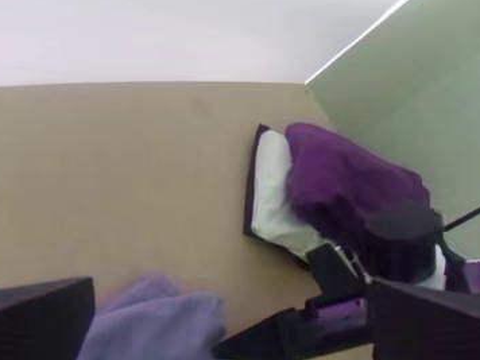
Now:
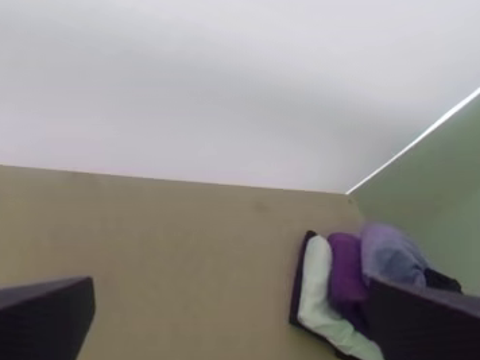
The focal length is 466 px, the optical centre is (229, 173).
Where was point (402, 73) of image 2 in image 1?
out of view
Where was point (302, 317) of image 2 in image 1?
[257, 227]
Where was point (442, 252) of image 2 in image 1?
[408, 141]
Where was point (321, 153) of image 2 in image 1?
[270, 41]
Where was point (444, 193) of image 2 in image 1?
[408, 81]
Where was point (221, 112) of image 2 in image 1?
[149, 3]
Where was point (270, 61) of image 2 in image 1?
out of view
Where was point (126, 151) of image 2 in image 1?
[46, 60]
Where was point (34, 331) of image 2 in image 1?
on the gripper
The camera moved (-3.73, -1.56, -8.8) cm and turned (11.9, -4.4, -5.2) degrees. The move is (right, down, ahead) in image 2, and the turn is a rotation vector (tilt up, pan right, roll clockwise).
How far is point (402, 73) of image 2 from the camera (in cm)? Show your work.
Match in image 1: out of view, so can't triangulate
Depth: about 86.7 cm
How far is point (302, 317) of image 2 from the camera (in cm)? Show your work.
Match in image 1: (257, 227)
Lens distortion: too large to triangulate
Depth: about 61.9 cm
